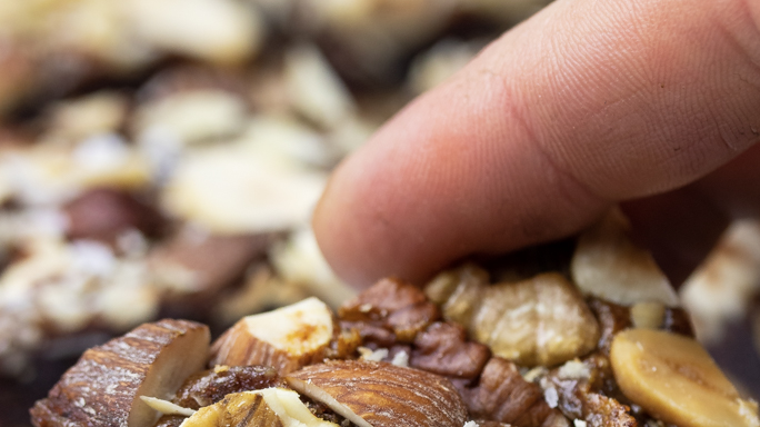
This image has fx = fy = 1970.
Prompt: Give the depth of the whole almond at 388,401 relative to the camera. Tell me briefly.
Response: Somewhere near 159 mm.

